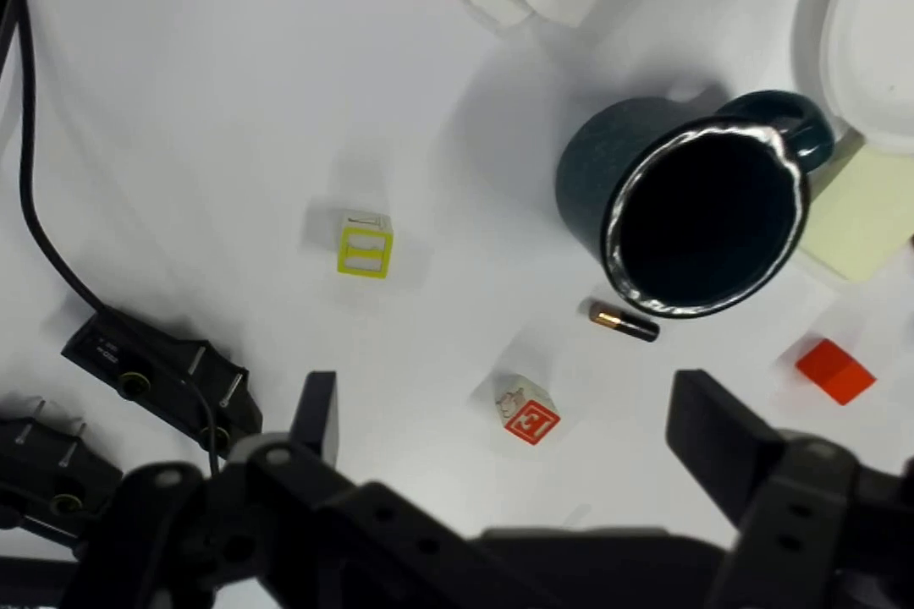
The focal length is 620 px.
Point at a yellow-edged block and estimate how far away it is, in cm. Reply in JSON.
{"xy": [365, 246], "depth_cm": 37.4}
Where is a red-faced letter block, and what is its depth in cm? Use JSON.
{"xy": [529, 414], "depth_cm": 42.3}
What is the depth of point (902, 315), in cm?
44.6
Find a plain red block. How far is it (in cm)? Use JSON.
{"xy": [834, 373], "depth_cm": 44.2}
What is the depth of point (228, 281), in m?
0.40
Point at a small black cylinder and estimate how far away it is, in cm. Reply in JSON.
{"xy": [623, 321], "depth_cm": 41.6}
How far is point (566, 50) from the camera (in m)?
0.35
